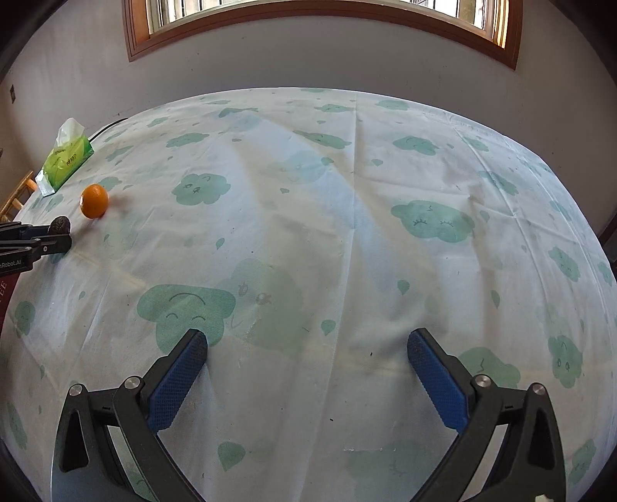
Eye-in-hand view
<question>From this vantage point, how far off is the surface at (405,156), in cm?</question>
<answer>22.2</answer>
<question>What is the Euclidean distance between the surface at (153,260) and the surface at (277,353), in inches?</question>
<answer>4.3</answer>
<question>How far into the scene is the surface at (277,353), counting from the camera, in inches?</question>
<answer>4.2</answer>
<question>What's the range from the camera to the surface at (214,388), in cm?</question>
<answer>9.6</answer>
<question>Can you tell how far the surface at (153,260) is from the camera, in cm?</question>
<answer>14.1</answer>
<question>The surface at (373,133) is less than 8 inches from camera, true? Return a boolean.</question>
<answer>false</answer>
